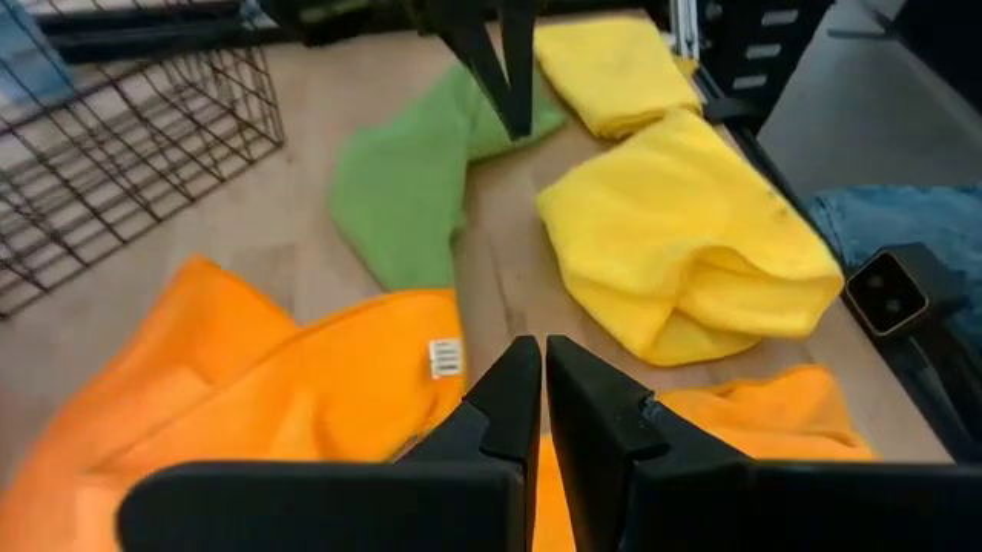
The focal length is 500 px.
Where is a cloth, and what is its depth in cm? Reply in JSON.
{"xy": [700, 269], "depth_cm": 30.1}
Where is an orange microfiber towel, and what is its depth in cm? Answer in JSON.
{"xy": [230, 385], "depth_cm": 25.6}
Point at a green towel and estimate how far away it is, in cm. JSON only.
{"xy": [396, 190], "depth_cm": 34.8}
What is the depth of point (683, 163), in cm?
32.0
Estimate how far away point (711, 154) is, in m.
0.314
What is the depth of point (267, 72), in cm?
50.3
